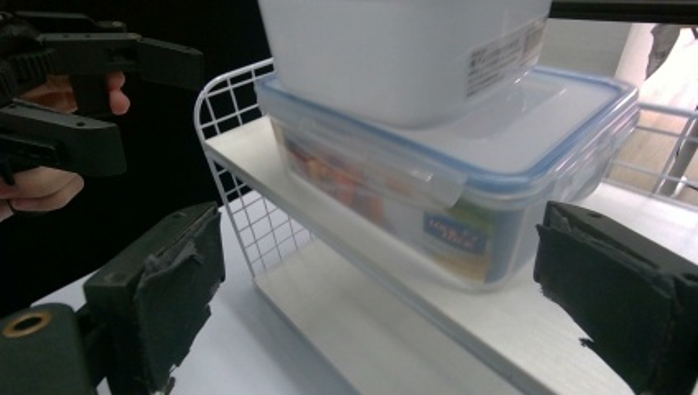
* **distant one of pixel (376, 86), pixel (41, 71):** Pixel (41, 71).
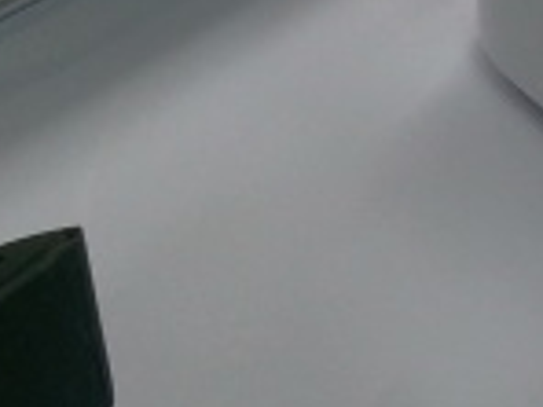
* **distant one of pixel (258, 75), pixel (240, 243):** Pixel (258, 75).
